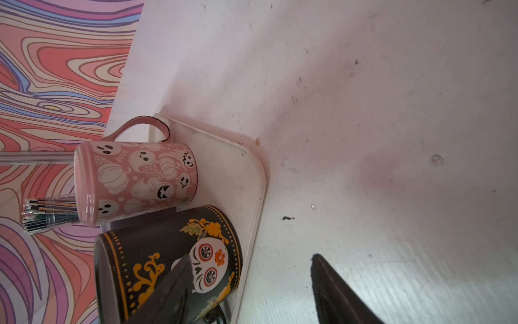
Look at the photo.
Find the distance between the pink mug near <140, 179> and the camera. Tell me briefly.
0.197 meters.

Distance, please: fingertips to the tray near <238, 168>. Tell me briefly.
Something like 0.113 meters.

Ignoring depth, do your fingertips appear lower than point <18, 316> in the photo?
No.

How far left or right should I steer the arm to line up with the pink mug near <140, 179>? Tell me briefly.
Just about 0.114 meters left.

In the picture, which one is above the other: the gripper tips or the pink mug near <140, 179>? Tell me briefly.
In the picture, the pink mug near <140, 179> is above the gripper tips.

